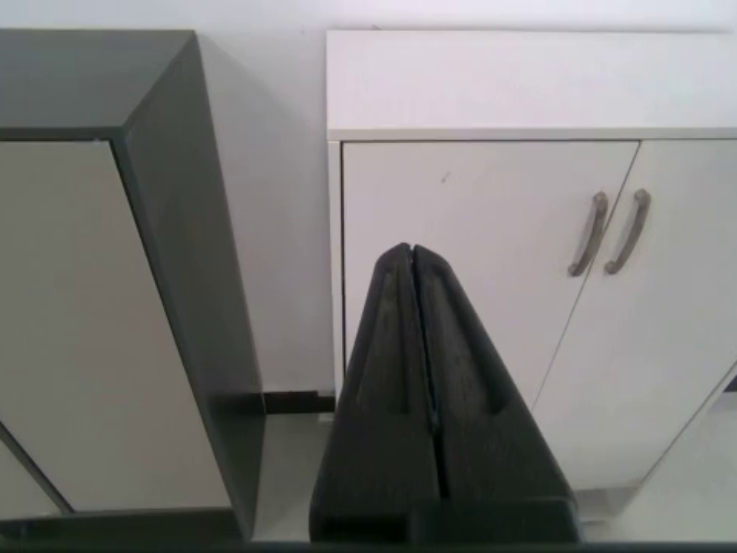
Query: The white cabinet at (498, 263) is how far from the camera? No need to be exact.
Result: 0.57 metres.
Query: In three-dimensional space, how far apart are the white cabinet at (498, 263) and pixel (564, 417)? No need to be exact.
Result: 0.36 metres.
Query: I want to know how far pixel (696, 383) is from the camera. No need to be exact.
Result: 0.75 metres.
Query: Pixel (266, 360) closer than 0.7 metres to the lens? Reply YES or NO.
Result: NO.
